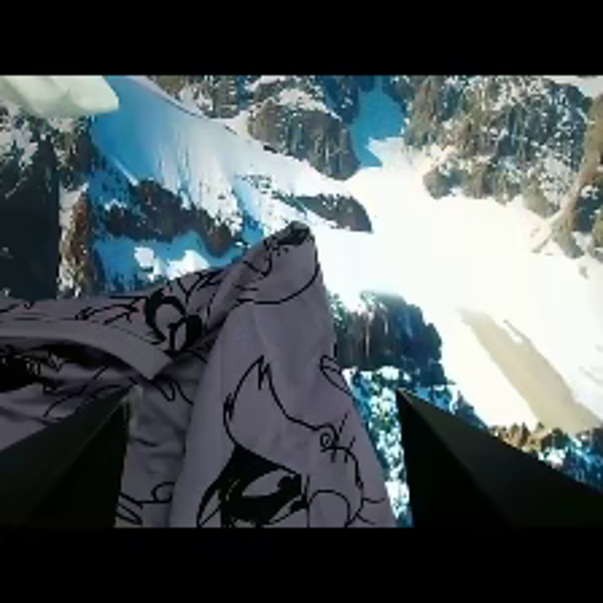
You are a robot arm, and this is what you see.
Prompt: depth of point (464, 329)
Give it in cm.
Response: 49.0 cm

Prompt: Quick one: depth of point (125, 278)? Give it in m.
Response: 0.526 m

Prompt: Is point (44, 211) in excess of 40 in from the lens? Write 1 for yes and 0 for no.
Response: 0

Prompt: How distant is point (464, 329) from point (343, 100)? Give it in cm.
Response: 23.3 cm

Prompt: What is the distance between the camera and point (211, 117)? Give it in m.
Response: 0.561 m

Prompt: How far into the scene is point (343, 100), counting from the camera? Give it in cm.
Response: 55.4 cm

